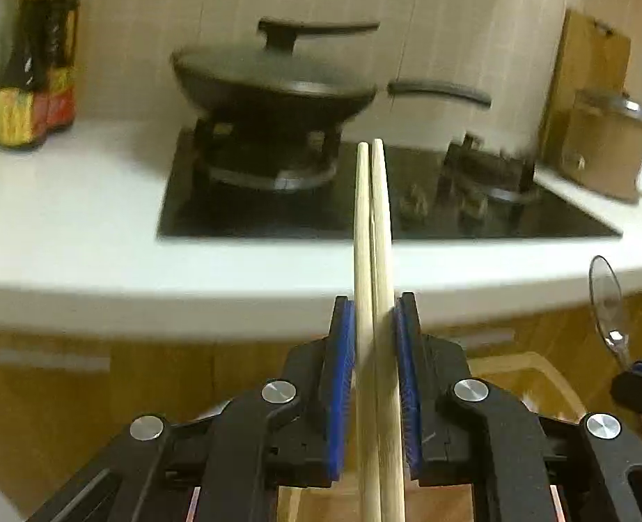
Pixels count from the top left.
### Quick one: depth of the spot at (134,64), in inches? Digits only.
29.2

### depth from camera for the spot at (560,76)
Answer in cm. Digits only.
94.4

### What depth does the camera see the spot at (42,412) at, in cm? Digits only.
40.5

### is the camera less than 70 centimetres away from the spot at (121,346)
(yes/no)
Yes

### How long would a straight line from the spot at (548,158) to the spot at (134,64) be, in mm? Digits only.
1070

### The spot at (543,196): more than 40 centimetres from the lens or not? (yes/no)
Yes

